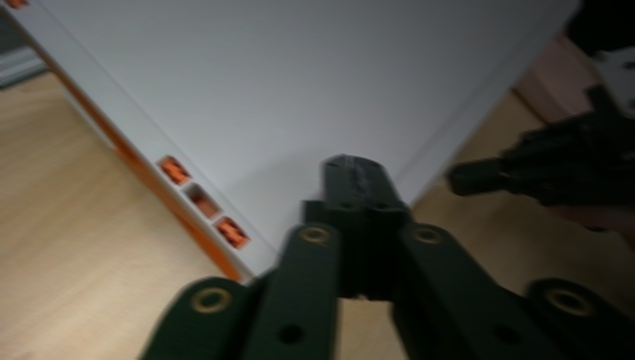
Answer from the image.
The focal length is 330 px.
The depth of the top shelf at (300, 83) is 0.124 m.
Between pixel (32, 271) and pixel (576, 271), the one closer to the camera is pixel (32, 271).
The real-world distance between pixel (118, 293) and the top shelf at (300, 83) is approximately 0.211 m.
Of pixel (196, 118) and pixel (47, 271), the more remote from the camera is pixel (47, 271).
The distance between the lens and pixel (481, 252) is 0.309 m.
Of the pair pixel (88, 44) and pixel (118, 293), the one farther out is pixel (118, 293).
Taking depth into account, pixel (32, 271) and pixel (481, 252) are 0.366 m apart.
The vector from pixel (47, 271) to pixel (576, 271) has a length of 0.461 m.
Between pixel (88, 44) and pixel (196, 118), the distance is 0.046 m.
